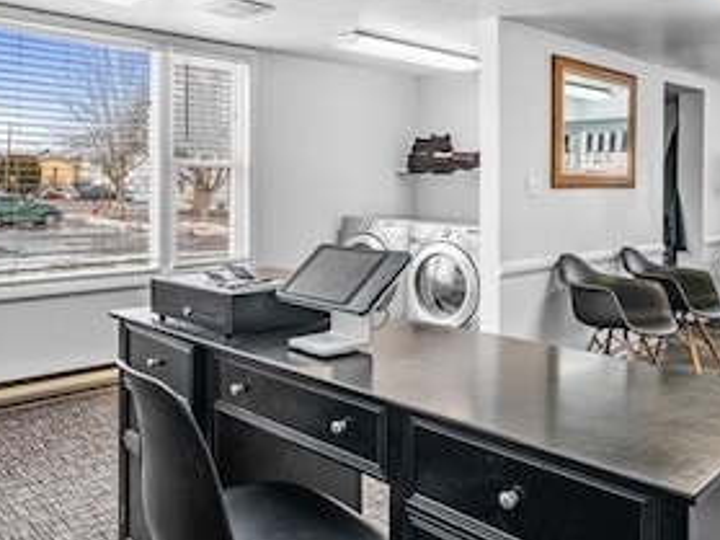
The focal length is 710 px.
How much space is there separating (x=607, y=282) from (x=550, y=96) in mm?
1361

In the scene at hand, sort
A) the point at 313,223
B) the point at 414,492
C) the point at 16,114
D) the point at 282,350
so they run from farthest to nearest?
the point at 313,223, the point at 16,114, the point at 282,350, the point at 414,492

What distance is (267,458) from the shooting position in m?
2.31

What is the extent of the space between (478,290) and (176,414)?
144 inches

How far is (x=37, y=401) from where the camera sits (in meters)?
4.35

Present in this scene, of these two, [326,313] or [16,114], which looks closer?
[326,313]

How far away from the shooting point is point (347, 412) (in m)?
1.65

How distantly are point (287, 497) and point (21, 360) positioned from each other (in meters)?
3.07

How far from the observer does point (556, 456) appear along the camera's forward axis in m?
1.30

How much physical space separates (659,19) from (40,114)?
392cm

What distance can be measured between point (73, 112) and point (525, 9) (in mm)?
2921

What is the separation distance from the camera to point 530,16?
432 centimetres

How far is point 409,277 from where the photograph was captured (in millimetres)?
5610

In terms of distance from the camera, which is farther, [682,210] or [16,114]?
[682,210]

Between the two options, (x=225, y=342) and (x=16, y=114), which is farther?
(x=16, y=114)

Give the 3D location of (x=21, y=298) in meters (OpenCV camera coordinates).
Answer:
(-2.07, 0.16, 4.29)

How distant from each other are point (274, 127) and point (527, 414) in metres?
4.51

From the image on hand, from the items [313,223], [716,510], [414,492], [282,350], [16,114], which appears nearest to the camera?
[716,510]

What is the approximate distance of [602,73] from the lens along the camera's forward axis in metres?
5.29

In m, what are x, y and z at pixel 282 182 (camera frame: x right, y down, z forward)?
(-0.64, -0.74, 5.73)

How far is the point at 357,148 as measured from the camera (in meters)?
6.31

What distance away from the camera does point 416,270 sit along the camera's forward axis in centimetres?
550

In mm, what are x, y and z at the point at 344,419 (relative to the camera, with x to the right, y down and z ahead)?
(-39, 333, 1656)
